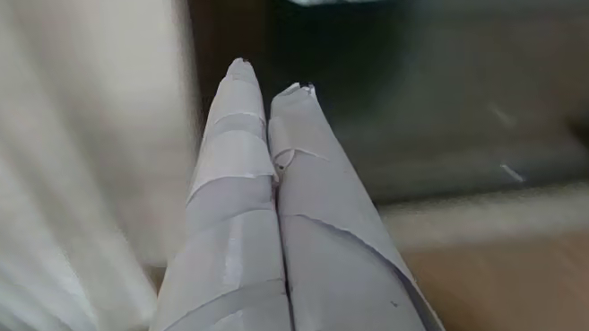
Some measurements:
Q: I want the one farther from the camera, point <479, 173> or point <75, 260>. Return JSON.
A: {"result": "point <479, 173>"}
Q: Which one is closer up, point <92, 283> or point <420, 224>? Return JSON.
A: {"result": "point <92, 283>"}
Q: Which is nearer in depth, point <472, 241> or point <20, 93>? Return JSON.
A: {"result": "point <20, 93>"}
